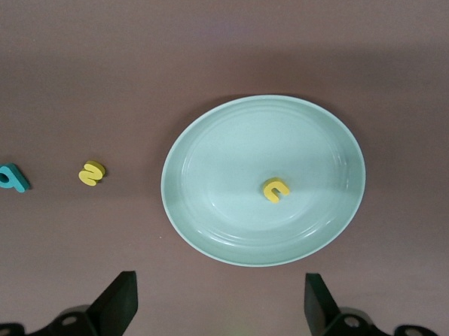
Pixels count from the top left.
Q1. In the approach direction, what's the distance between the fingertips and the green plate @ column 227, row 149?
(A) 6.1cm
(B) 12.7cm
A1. (B) 12.7cm

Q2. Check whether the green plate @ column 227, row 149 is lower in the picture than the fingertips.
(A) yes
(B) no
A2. (B) no

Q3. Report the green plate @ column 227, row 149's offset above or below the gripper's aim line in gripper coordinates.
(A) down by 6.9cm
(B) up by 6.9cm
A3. (B) up by 6.9cm

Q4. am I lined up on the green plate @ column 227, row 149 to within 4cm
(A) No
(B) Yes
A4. (A) No

